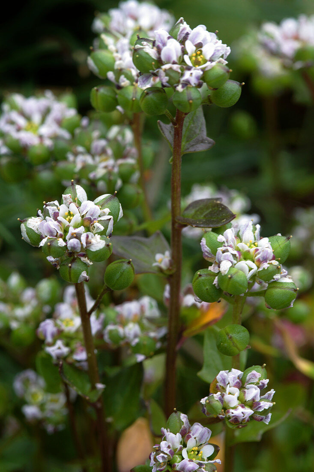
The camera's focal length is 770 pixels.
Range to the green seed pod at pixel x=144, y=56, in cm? Close to 12.3cm.
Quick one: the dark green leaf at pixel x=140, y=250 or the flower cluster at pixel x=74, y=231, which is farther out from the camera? I think the dark green leaf.
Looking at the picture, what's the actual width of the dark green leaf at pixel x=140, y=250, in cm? 0.7cm
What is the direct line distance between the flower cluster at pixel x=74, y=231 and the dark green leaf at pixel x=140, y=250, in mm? approx 25mm
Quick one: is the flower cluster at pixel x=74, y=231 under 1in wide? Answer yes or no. yes
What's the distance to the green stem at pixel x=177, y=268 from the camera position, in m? About 0.139m from the camera.
